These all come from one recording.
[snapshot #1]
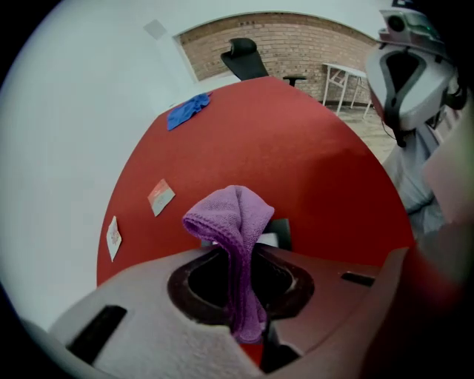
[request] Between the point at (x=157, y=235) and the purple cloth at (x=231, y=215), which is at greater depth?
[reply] point at (x=157, y=235)
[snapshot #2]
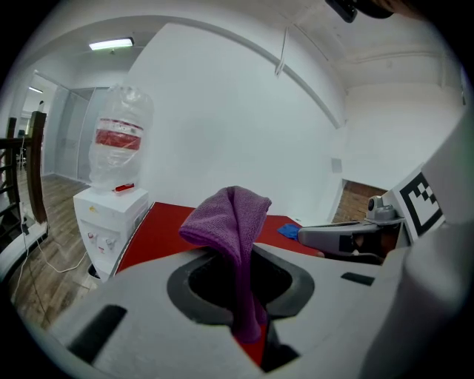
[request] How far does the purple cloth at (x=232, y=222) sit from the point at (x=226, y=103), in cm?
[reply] 82.0
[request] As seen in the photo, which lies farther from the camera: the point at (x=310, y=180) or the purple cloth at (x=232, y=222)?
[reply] point at (x=310, y=180)
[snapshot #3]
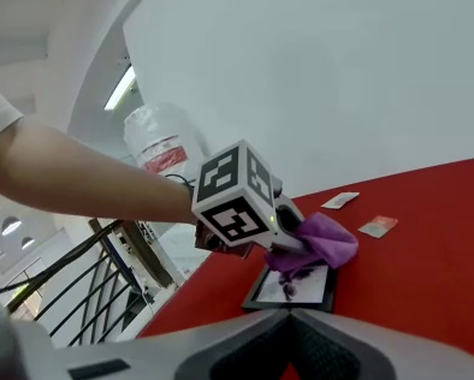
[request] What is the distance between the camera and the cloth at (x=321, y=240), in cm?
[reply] 24.8
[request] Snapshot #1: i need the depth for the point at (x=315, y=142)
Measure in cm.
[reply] 19.0
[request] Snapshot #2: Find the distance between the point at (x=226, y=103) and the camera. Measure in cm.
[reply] 64.8
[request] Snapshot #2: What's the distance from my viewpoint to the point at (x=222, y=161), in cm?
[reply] 74.3
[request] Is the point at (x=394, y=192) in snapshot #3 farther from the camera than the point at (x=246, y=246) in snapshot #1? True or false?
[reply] true
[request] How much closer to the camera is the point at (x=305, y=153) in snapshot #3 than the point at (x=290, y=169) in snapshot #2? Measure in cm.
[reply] 34.4
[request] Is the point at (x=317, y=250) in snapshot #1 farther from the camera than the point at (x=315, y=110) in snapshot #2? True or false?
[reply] false
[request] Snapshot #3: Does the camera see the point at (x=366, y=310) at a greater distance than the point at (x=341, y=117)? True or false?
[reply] false
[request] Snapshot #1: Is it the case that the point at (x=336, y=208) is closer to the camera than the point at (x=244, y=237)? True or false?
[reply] false
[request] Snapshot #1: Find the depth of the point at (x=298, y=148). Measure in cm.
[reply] 19.3
